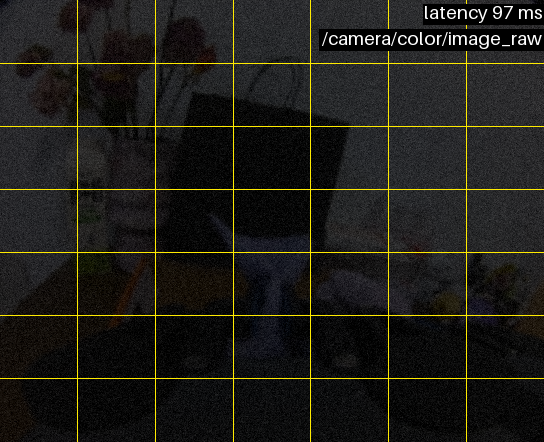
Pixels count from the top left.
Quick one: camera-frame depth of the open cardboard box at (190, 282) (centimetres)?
About 37.9 centimeters.
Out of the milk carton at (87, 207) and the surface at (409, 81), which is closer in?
The milk carton at (87, 207) is nearer the lens.
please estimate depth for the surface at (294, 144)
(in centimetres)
36.6 centimeters or so.
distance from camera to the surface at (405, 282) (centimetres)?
Approximately 47.9 centimeters.
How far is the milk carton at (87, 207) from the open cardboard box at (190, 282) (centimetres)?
I get 21.2 centimeters.
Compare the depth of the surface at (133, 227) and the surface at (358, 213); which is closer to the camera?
The surface at (133, 227).
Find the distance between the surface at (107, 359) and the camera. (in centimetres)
About 5.1 centimeters from the camera.
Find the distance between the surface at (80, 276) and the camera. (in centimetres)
About 35.2 centimeters from the camera.
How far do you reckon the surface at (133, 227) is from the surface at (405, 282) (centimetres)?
The distance is about 53.5 centimeters.
